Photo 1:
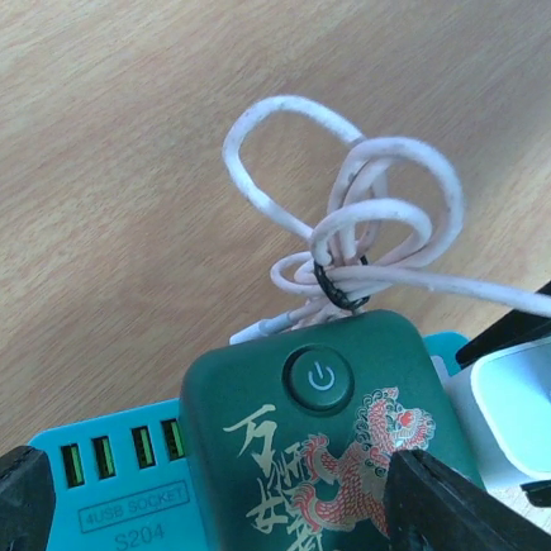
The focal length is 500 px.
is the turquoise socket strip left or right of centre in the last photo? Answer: Left.
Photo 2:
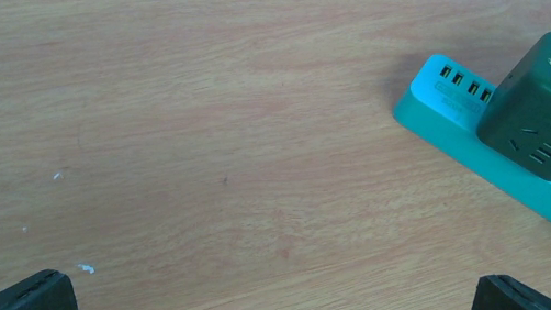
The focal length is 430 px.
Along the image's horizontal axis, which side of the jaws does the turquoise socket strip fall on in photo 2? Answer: Right.
